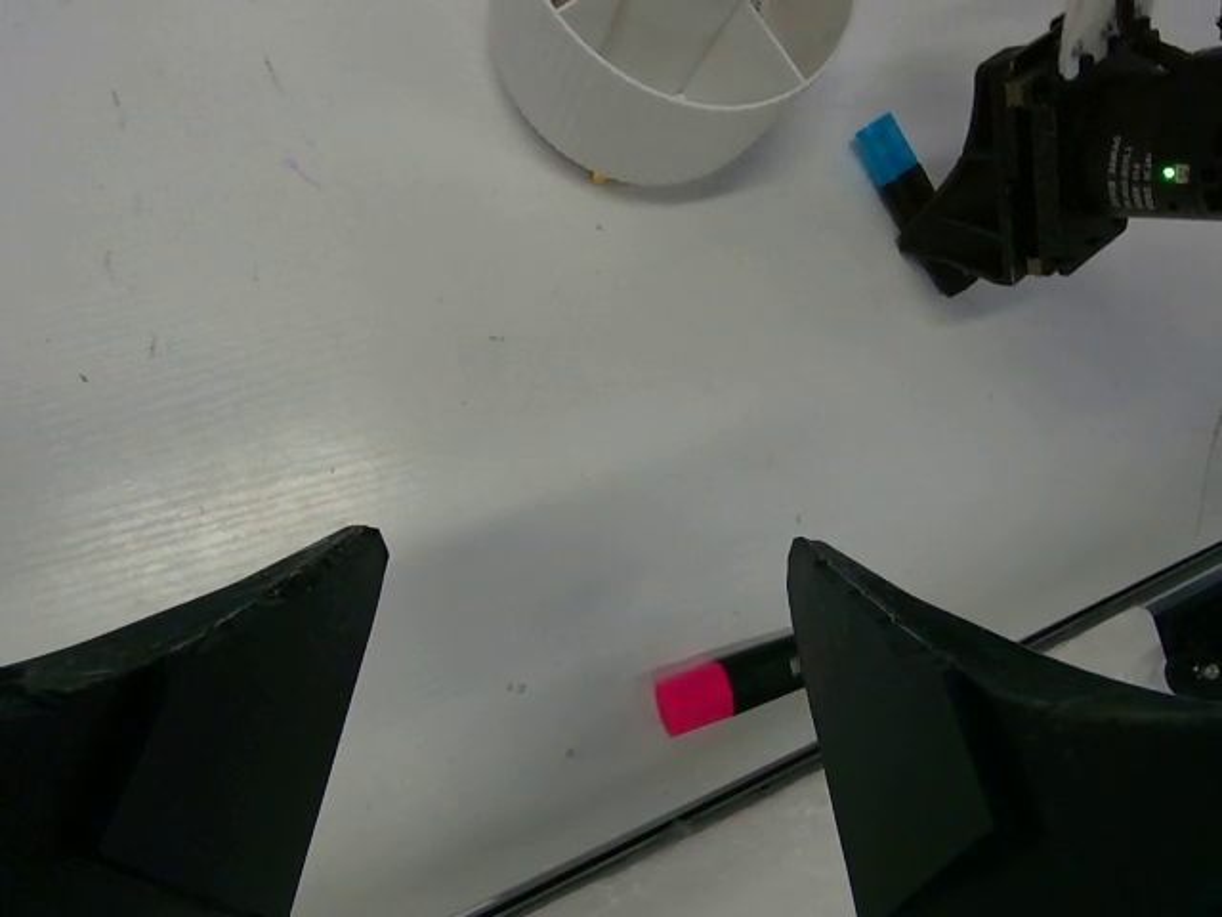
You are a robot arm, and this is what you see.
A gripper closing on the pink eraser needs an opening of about 25 mm.
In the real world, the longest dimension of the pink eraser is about 36 mm.
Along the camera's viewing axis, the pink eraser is 346 mm out.
